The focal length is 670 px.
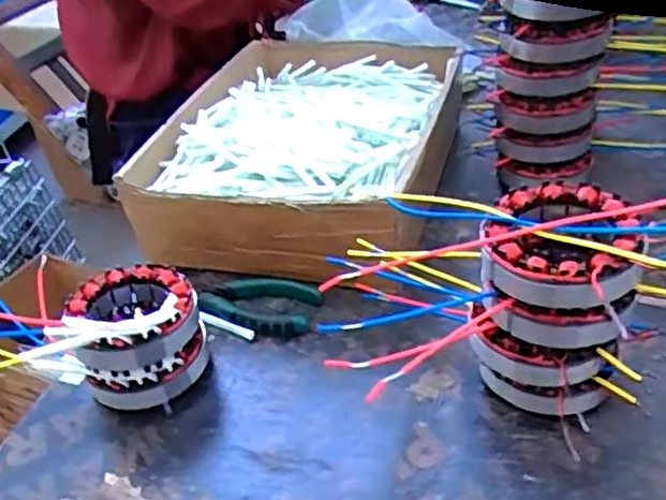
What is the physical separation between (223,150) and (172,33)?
0.423m

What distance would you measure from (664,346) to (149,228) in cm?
40.4

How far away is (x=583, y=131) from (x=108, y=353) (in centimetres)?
43.5

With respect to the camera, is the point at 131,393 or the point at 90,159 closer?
the point at 131,393

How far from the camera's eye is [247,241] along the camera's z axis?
527mm

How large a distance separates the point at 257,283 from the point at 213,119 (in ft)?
0.561

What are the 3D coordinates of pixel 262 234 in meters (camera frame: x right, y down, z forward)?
(-0.055, -0.012, 0.521)

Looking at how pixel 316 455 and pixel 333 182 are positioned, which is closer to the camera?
pixel 316 455

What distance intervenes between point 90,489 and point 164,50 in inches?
26.78

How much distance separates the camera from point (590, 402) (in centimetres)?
41.0

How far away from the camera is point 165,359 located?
44.3 cm

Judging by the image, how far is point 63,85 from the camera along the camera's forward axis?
115.6 cm

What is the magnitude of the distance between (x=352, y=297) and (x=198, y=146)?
0.186 meters

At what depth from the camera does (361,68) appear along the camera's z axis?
29.06 inches

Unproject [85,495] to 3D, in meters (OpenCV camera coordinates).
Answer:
(-0.153, 0.151, 0.416)

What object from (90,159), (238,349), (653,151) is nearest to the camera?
(238,349)

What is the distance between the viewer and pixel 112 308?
0.478m

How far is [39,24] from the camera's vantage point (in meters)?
1.182

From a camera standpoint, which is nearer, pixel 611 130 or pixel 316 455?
pixel 316 455

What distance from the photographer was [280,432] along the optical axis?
1.435 ft

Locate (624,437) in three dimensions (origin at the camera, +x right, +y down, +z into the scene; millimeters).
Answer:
(176, 113, 405)

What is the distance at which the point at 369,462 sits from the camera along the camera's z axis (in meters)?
0.413

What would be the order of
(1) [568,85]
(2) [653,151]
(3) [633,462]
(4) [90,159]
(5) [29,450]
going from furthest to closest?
(4) [90,159] > (2) [653,151] > (1) [568,85] > (5) [29,450] > (3) [633,462]
